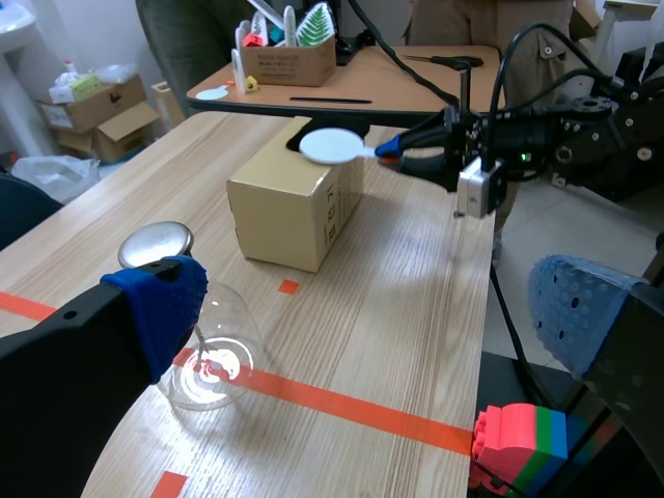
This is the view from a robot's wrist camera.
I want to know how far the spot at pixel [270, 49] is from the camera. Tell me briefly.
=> 0.872 m, roughly.
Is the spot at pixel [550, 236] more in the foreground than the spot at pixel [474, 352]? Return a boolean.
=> false
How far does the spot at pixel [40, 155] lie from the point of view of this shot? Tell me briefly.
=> 2.069 m from the camera.
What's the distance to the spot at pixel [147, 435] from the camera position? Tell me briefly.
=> Its depth is about 0.333 m.
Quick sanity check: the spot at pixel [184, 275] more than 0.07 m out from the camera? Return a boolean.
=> true
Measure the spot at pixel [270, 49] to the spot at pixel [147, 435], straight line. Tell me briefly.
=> ~0.803 m
